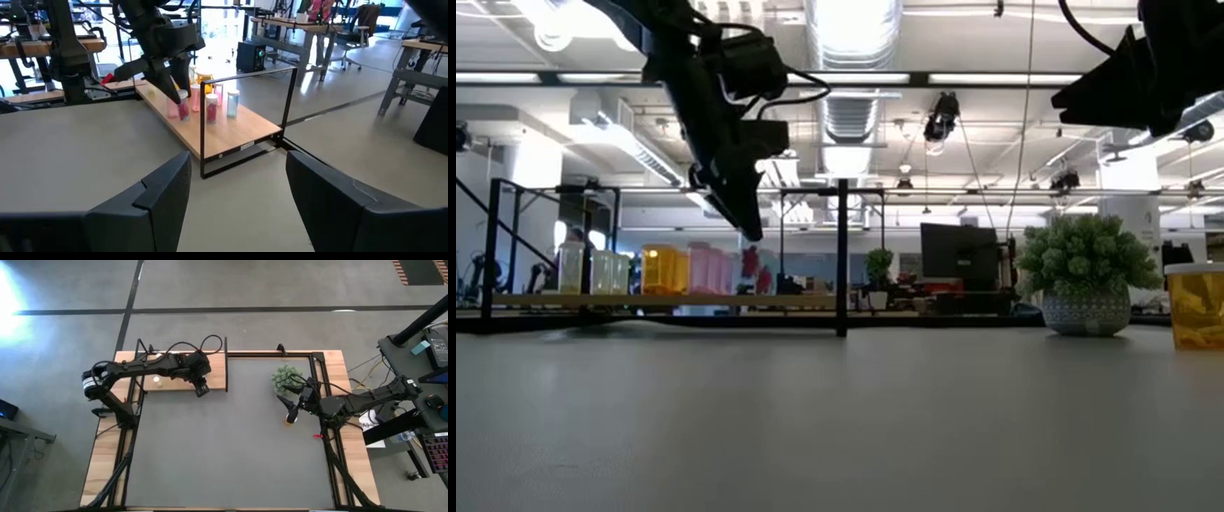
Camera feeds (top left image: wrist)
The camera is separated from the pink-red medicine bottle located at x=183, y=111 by 49.3 cm.
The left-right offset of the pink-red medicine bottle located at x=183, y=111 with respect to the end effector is 9.7 cm to the left.
